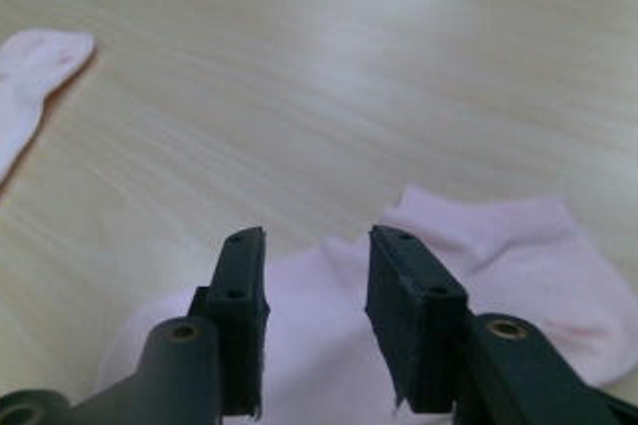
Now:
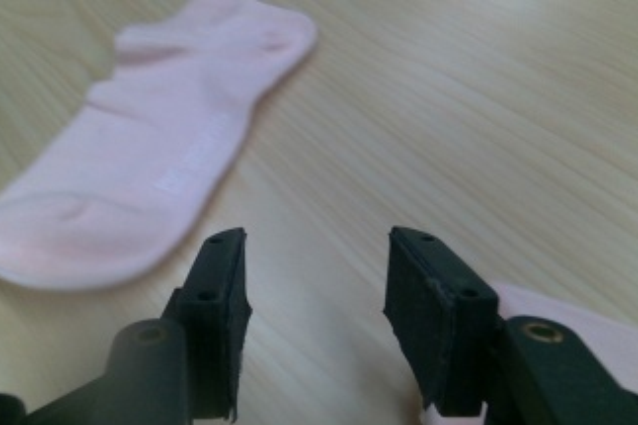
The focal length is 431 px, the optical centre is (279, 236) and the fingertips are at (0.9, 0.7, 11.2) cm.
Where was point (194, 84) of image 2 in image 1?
[8, 96]
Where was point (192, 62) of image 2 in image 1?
[8, 82]
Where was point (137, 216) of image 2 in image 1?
out of view
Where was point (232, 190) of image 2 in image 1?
[32, 157]
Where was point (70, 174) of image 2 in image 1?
out of view
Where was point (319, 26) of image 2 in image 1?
[97, 38]
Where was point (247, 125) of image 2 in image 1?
[42, 113]
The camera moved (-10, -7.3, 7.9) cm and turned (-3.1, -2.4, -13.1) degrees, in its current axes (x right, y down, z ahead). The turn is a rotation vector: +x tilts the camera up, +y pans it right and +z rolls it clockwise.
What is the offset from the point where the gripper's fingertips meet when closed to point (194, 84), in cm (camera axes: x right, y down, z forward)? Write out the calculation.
Match in image 1: (8, 96)
Lens distortion: small
With the camera's turn undone = (8, 96) rotated by (3.1, 2.4, 13.1) degrees = (68, 17)
Shift in x = 68 - 194 = -126 px
Pixels from centre = 68 - 279 = -211 px
Depth = (focal length × move right - pixels from centre × move ahead) / shift = (431 × (-10) - (-211) × 7.9) / (-126) = (-4310 - (-1666.9)) / (-126) = -2643.1 / (-126) = 21.0 cm
Right of the camera = (x - centre x) × depth / focal length = (194 - 279) × 21.0 / 431 = -4.1 cm
Down from the camera = (y - centre y) × depth / focal length = (84 - 236) × 21.0 / 431 = -7.4 cm
Offset = (right, down, depth) - fingertips = (-4.1, -7.4, 21.0) - (0.9, 0.7, 11.2) = (-5.0, -8.1, 9.8) cm
If I closed now, would that point be between the fingertips? no
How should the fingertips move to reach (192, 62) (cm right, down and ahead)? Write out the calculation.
Match in image 1: (8, 82)
Lens distortion: small
With the camera's turn undone = (8, 82) rotated by (3.1, 2.4, 13.1) degrees = (70, 3)
Shift in x = 70 - 192 = -122 px
Pixels from centre = 70 - 279 = -209 px
Depth = (focal length × move right - pixels from centre × move ahead) / shift = (431 × (-10) - (-209) × 7.9) / (-122) = (-4310 - (-1651.1)) / (-122) = -2658.9 / (-122) = 21.8 cm
Right of the camera = (x - centre x) × depth / focal length = (192 - 279) × 21.8 / 431 = -4.4 cm
Down from the camera = (y - centre y) × depth / focal length = (62 - 236) × 21.8 / 431 = -8.8 cm
Offset = (right, down, depth) - fingertips = (-4.4, -8.8, 21.8) - (0.9, 0.7, 11.2) = (-5.3, -9.5, 10.6) cm
If I closed now, would that point be between the fingertips? no
